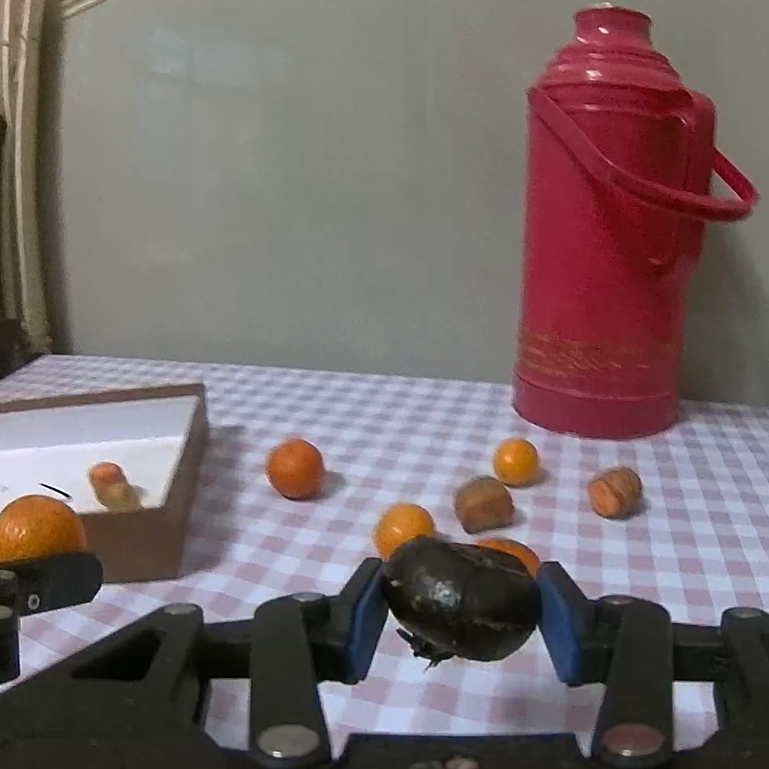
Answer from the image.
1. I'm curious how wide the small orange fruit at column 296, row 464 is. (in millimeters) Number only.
39
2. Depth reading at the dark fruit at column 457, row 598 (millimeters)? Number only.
122
